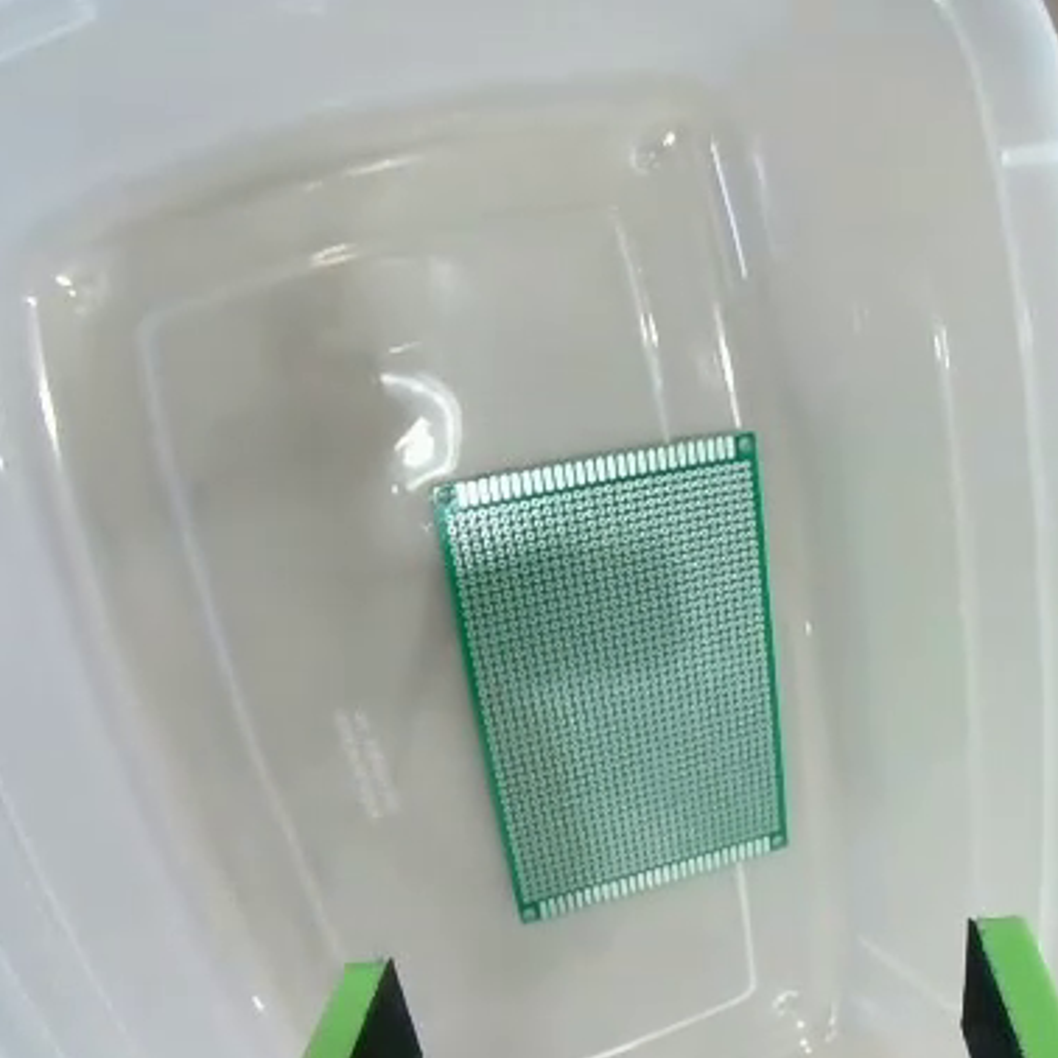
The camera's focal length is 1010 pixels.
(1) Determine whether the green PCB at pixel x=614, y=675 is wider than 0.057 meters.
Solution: Yes
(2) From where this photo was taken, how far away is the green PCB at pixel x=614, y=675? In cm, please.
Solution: 25.9 centimeters
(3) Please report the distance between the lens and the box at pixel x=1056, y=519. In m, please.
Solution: 0.174 meters
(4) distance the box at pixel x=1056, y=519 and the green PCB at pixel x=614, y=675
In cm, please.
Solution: 12.3 centimeters
